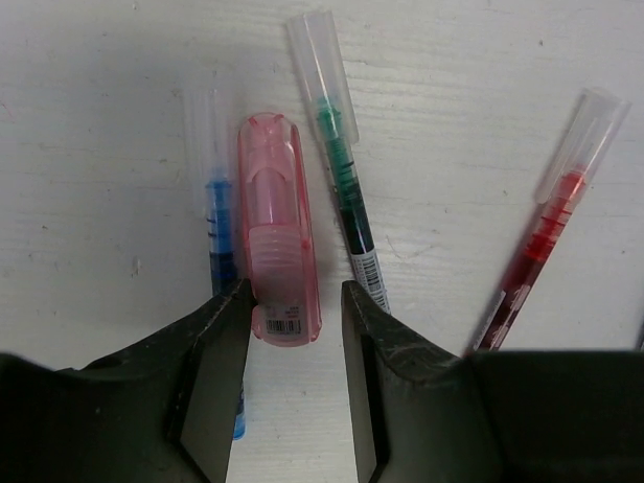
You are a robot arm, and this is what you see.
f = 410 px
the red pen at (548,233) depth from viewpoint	16.6 cm
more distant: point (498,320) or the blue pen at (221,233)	point (498,320)
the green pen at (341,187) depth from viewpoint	14.7 cm
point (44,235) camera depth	14.2 cm
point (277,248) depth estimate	14.2 cm
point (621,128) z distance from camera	16.3 cm
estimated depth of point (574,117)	15.9 cm
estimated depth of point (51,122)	13.1 cm
